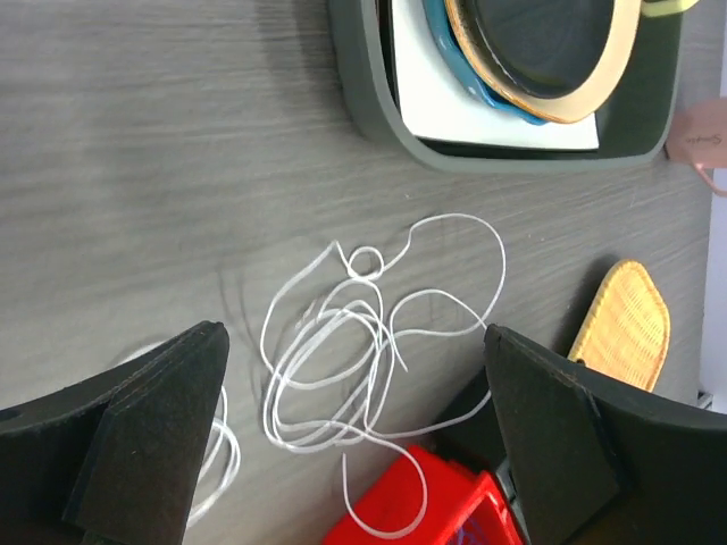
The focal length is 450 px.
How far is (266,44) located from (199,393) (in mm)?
208

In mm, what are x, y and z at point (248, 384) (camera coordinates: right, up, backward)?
(-72, -67, -275)

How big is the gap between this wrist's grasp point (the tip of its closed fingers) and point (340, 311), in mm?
157

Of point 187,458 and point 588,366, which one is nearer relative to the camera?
point 187,458

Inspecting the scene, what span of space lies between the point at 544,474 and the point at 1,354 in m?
0.231

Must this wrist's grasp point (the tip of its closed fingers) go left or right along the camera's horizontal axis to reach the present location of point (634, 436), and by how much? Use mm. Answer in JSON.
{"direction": "right", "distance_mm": 45}

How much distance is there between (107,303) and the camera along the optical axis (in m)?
0.224

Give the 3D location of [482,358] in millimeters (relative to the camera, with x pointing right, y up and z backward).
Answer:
(105, -75, -400)

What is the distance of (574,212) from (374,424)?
0.964 ft

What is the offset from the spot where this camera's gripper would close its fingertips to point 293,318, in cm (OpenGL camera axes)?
(-4.2, -1.0, -13.7)

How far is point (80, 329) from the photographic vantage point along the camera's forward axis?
21.9cm

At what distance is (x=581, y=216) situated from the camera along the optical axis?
459 mm

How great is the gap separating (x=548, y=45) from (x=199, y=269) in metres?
0.270

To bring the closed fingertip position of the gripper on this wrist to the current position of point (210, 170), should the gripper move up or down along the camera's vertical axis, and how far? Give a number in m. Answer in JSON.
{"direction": "up", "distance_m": 0.075}

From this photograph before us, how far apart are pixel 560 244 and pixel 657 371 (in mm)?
261

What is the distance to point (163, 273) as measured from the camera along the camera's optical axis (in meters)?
0.238

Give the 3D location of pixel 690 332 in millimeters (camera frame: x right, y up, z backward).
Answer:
(501, -88, -680)

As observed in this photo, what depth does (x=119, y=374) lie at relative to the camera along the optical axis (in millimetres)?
94

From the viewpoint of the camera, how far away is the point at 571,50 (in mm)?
308

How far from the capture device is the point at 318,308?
29.6 centimetres

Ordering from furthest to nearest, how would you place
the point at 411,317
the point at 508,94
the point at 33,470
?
the point at 411,317
the point at 508,94
the point at 33,470

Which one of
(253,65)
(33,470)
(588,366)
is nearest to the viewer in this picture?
(33,470)

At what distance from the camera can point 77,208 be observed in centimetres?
21.1

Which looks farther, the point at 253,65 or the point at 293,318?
the point at 293,318

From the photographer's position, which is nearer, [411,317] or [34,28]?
[34,28]

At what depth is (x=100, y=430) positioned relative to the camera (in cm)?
7.6

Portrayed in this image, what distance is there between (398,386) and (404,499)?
80 mm
